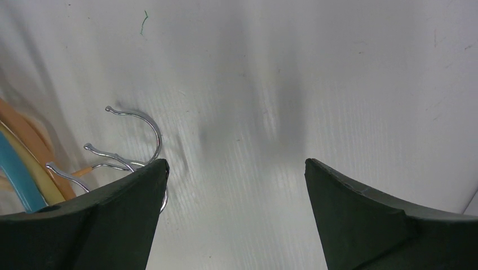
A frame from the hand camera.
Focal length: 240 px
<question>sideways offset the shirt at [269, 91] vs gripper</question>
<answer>no shirt in this image</answer>
<question>How far away from the viewer does the metal hooks at [157, 135] sit?</question>
<answer>roughly 193 mm</answer>
